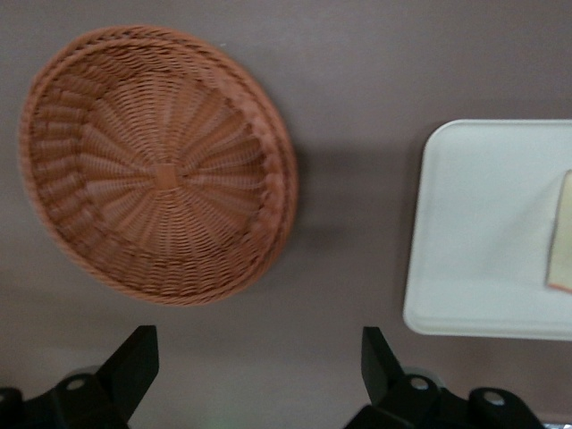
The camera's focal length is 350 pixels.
the spot at x=442, y=379 depth: 480 mm
depth at the spot at x=486, y=383: 477 mm
sensor-to-spot at x=261, y=224 distance: 392 mm
the spot at x=433, y=264 depth (from camera): 418 mm
the spot at x=423, y=344 depth estimate: 462 mm
camera range to the spot at x=169, y=273: 426 mm
the spot at x=173, y=281 camera range: 419 mm
